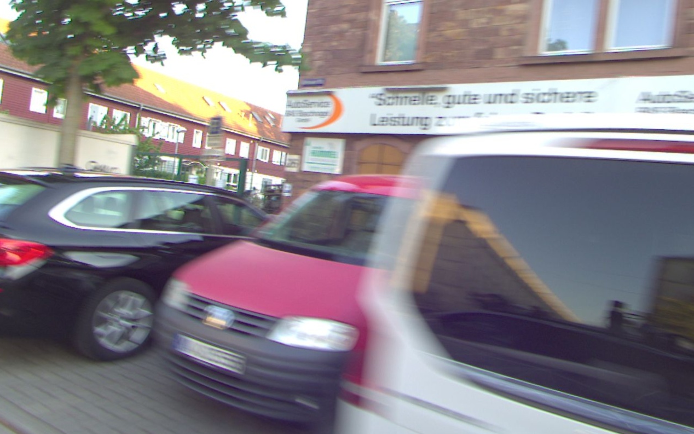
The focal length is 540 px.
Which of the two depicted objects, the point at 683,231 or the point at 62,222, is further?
the point at 62,222

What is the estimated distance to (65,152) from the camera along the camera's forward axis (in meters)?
7.21

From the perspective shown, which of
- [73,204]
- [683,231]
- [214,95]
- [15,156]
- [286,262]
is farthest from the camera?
[214,95]

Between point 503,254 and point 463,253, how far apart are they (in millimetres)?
124

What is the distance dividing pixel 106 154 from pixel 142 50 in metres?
2.39

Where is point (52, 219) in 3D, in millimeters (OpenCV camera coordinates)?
(-2178, 20, 4125)

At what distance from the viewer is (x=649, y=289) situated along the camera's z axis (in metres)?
1.42

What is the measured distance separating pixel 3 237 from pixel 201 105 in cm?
3969

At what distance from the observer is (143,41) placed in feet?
25.6

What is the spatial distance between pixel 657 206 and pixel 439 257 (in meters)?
0.66

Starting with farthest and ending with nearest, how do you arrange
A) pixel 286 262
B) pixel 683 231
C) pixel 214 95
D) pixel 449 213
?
pixel 214 95, pixel 286 262, pixel 449 213, pixel 683 231

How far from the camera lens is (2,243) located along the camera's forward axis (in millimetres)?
3840

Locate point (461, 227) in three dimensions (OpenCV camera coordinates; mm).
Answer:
(379, 34, 1761)

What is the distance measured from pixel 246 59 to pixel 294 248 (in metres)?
3.31

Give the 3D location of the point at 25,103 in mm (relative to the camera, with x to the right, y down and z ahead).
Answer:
(-17193, -5863, 29802)

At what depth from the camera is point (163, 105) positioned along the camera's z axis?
122 ft

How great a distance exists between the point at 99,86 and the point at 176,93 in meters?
35.1

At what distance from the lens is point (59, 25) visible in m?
7.80

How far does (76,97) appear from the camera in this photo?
7.22 meters

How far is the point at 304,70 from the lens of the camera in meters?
6.93

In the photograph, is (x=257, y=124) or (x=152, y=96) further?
(x=257, y=124)

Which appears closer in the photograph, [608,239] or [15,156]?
[608,239]

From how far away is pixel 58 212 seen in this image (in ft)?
13.8
